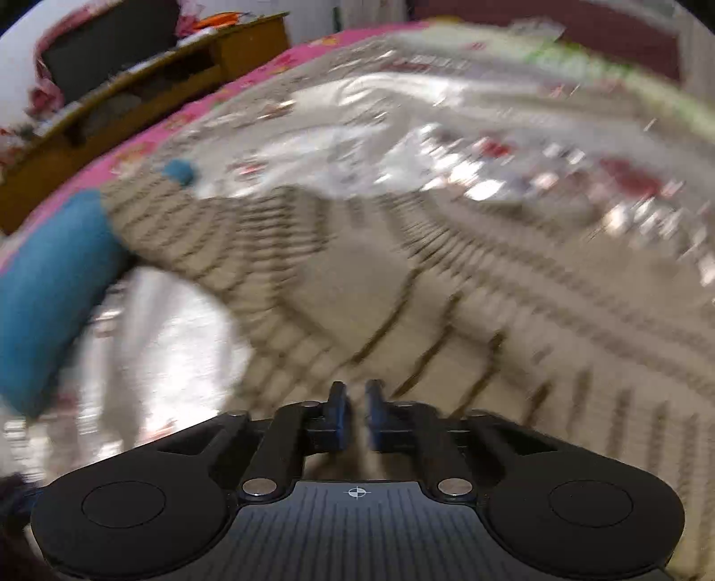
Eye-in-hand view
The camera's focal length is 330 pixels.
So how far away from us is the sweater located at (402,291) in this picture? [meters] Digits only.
0.191
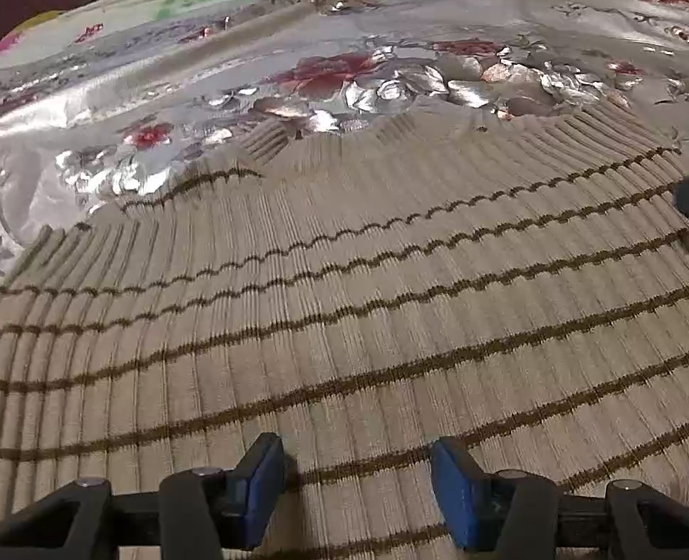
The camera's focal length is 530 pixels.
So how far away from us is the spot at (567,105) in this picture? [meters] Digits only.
0.351
